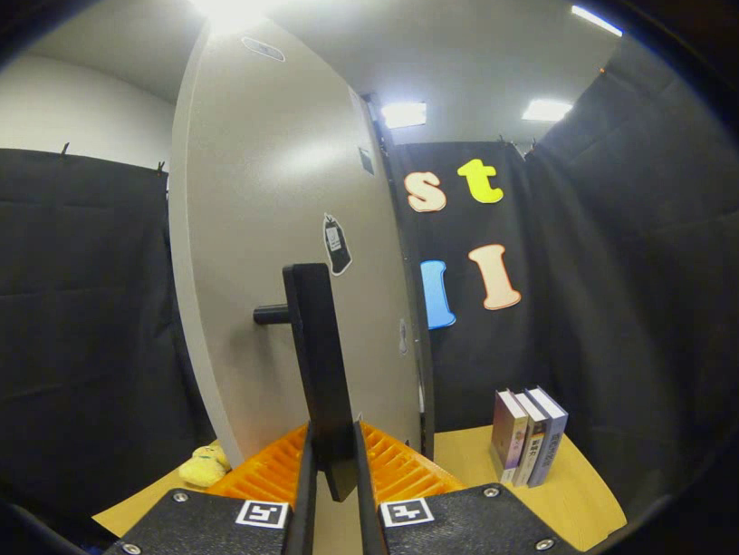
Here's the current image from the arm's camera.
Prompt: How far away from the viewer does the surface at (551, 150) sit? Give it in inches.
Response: 37.4 in

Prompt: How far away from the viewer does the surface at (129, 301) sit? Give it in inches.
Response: 35.6 in

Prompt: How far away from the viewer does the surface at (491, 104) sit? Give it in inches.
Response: 98.8 in

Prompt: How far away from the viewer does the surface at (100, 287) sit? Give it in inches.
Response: 30.9 in

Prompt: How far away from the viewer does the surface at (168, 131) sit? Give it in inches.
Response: 67.6 in

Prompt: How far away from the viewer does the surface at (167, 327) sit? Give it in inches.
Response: 40.0 in

